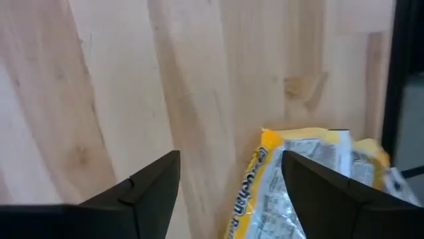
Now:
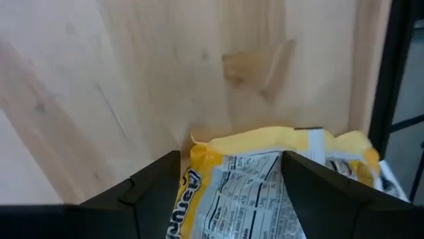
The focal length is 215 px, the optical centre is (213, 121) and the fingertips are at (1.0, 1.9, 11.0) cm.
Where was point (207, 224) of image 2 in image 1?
[268, 187]
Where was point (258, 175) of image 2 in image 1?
[306, 154]
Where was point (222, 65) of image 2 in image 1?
[284, 85]
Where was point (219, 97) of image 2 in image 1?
[280, 105]
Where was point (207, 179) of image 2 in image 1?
[269, 157]
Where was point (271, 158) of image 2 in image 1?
[314, 144]
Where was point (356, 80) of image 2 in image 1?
[368, 103]
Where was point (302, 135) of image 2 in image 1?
[334, 133]
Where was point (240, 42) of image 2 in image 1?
[295, 71]
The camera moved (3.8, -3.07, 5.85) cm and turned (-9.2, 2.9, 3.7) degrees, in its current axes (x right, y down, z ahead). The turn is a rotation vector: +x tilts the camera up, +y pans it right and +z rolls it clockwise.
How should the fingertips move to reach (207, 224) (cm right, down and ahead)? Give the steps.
Same point in image 1: (268, 187)
Lens distortion: small
Without the rotation = (268, 187) rotated by (9.2, -2.9, -3.7) degrees = (258, 147)
Disparity in y = 147 - 224 = -77 px
Pixels from centre = 147 - 121 = 26 px
Depth = (focal length × move down - pixels from centre × move ahead) / disparity = (215 × (-3.07) - 26 × 5.85) / (-77) = (-660.05 - 152.1) / (-77) = -812.15 / (-77) = 10.5 cm
Right of the camera = (x - centre x) × depth / focal length = (207 - 213) × 10.5 / 215 = -0.3 cm
Down from the camera = (y - centre y) × depth / focal length = (224 - 121) × 10.5 / 215 = 5.0 cm
Offset = (right, down, depth) - fingertips = (-0.3, 5.0, 10.5) - (1.0, 1.9, 11.0) = (-1.3, 3.1, -0.5) cm
Between the fingers? no
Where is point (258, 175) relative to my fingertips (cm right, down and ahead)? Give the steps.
Same point in image 1: (306, 154)
Lens distortion: small
Without the rotation = (306, 154) rotated by (9.2, -2.9, -3.7) degrees = (293, 113)
Disparity in y = 113 - 175 = -62 px
Pixels from centre = 113 - 121 = -8 px
Depth = (focal length × move down - pixels from centre × move ahead) / disparity = (215 × (-3.07) - (-8) × 5.85) / (-62) = (-660.05 - (-46.8)) / (-62) = -613.25 / (-62) = 9.9 cm
Right of the camera = (x - centre x) × depth / focal length = (258 - 213) × 9.9 / 215 = 2.1 cm
Down from the camera = (y - centre y) × depth / focal length = (175 - 121) × 9.9 / 215 = 2.5 cm
Offset = (right, down, depth) - fingertips = (2.1, 2.5, 9.9) - (1.0, 1.9, 11.0) = (1.1, 0.6, -1.1) cm
Between the fingers? yes
